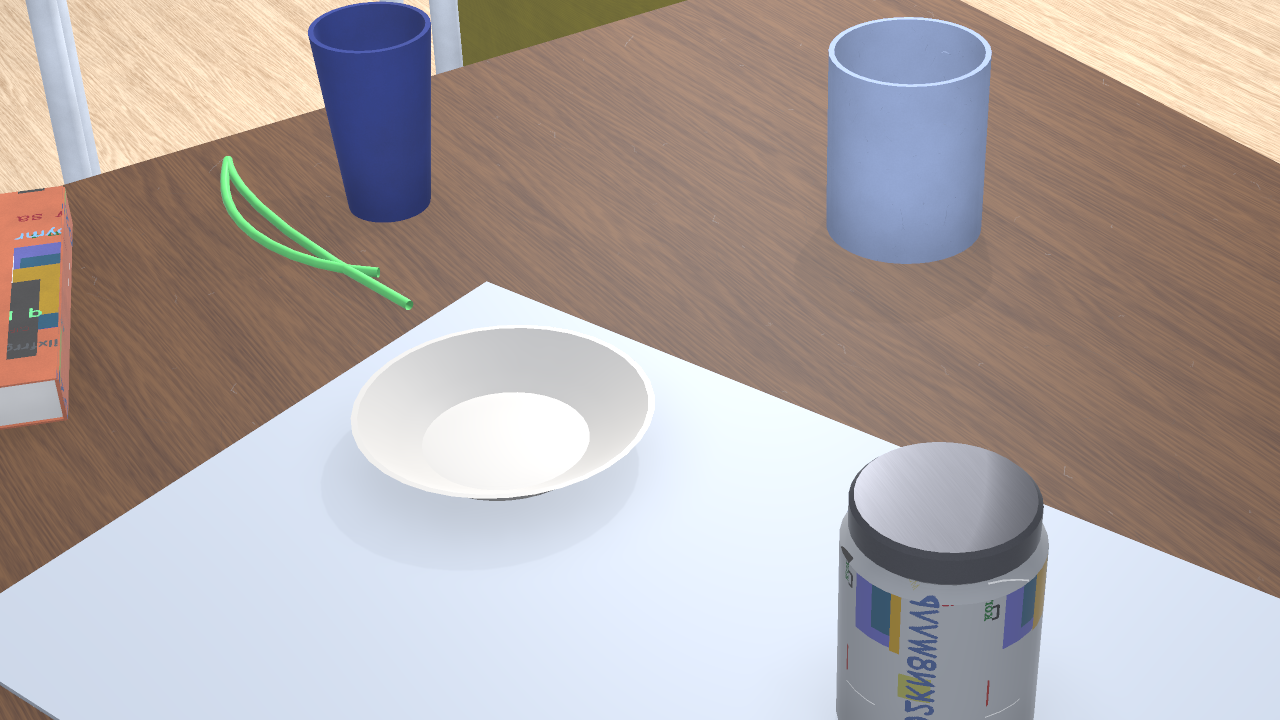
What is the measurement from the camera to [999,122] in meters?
1.283

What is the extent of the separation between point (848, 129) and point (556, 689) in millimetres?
388

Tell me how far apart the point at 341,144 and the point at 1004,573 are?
551 mm

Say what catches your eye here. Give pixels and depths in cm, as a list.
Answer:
- mug (907,138): 110.7 cm

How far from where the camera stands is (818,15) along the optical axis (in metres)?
1.422

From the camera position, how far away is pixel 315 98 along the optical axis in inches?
108.37

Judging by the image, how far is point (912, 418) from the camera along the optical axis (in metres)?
1.028

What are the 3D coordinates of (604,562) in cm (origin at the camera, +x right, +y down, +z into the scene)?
(-1.6, 9.0, 94.1)

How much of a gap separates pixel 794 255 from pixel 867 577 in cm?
40.6

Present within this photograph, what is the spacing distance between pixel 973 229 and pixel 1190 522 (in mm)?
260

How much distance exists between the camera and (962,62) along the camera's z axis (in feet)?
3.795

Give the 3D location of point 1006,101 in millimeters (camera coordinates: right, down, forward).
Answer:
(226, -159, 1306)

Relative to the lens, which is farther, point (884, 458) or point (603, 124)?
point (603, 124)

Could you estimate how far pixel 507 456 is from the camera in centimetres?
100.3

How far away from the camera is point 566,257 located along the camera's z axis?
1.168 m

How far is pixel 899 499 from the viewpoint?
2.580 feet

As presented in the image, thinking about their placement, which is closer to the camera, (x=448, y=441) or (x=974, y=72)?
(x=448, y=441)

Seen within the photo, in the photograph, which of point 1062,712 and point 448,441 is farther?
point 448,441
